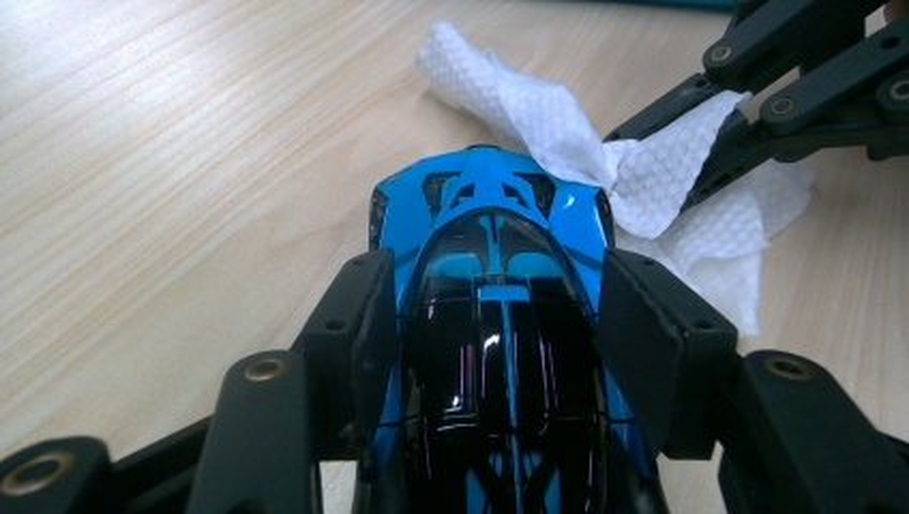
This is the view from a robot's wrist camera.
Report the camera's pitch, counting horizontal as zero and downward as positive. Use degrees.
60
